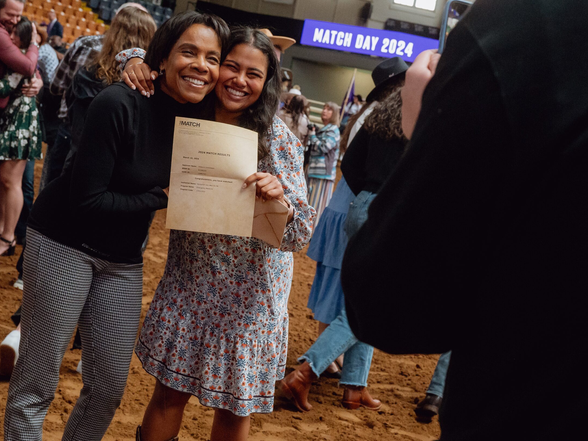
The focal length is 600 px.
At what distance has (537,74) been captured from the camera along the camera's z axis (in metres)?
0.63

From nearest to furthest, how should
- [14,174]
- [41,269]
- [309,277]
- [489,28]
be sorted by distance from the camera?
[489,28] → [41,269] → [14,174] → [309,277]

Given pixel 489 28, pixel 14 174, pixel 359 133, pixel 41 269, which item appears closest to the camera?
pixel 489 28

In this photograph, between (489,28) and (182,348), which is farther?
(182,348)

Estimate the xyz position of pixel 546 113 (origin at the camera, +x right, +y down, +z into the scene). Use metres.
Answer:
(0.26, -0.11, 0.62)

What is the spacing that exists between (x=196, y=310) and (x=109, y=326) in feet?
1.02

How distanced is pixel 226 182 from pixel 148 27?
57.5 inches

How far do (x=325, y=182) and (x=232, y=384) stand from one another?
5.88 meters

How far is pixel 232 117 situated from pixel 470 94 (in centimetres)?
165

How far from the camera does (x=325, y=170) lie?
7.75 metres

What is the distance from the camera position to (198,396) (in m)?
2.11

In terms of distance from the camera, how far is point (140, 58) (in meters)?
2.25

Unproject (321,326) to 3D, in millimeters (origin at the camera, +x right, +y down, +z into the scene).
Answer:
(182, 690, 3937)

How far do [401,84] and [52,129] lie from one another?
2.81m

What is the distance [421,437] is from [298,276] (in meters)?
3.32

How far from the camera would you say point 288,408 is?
353cm

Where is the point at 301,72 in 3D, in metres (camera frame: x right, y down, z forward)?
(0.28, -5.50, 22.55)

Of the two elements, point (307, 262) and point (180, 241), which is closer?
point (180, 241)

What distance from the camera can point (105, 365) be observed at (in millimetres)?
2130

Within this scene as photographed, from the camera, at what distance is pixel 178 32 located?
6.78 ft

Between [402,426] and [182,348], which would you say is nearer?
[182,348]

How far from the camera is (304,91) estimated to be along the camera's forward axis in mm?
22852

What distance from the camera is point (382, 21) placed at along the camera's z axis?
70.9 feet
